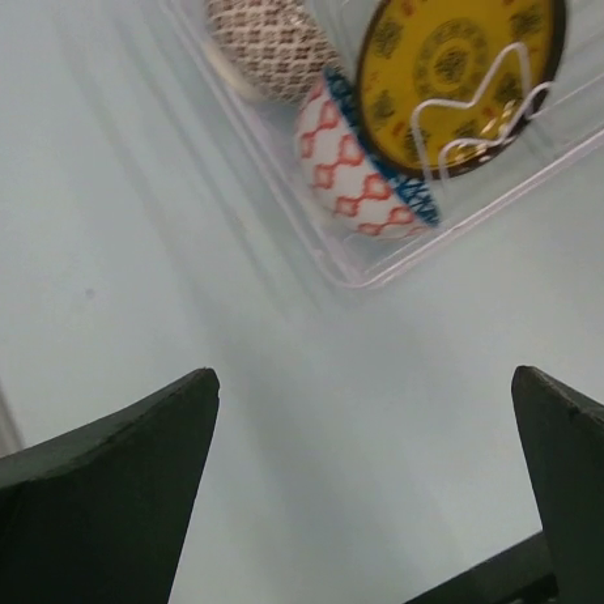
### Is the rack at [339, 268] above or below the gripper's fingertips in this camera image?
Above

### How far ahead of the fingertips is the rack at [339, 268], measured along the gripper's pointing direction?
7.9 in

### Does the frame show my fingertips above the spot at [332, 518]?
Yes

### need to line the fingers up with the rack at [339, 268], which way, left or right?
Left

